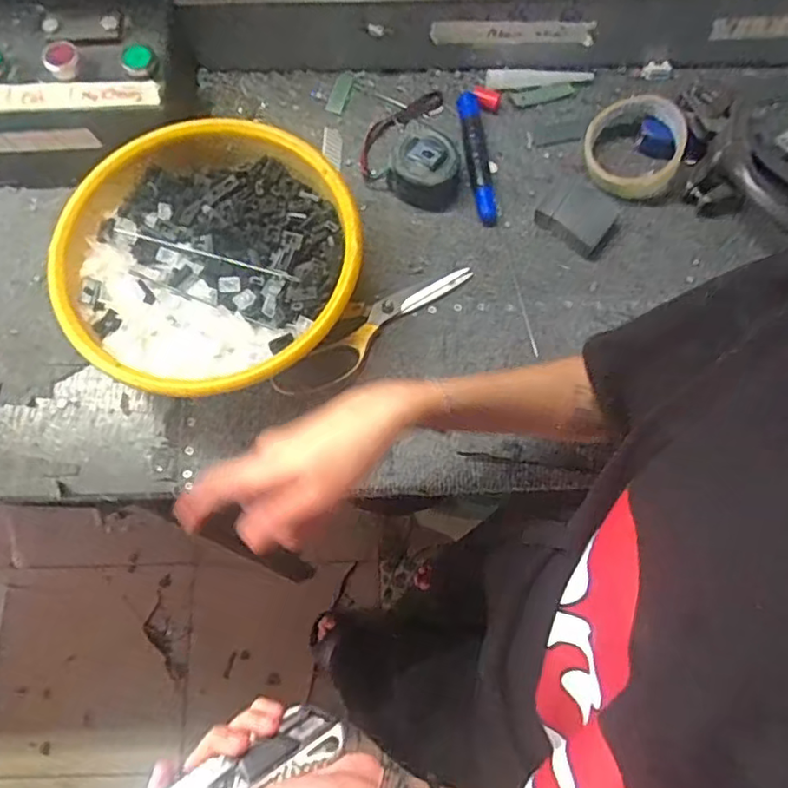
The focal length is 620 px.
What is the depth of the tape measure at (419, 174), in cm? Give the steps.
Edge pixels: (423, 125), (423, 210)
True size across the view ≈ 7.8 cm
Size in the image = 210 - 125 = 85 px
Distance = focal length · true size / size in the image = 620 · 7.8 / 85 = 56.9 cm
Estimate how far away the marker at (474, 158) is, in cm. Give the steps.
Edge pixels: (465, 90), (489, 226)
True size across the view ≈ 13.2 cm
Size in the image = √((489 - 465)² + (226 - 90)²) = 138 px
Distance = focal length · true size / size in the image = 620 · 13.2 / 138 = 59.3 cm
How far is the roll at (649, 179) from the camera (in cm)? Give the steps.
Edge pixels: (636, 95), (636, 200)
True size across the view ≈ 9.9 cm
Size in the image = 200 - 95 = 105 px
Distance = focal length · true size / size in the image = 620 · 9.9 / 105 = 58.5 cm
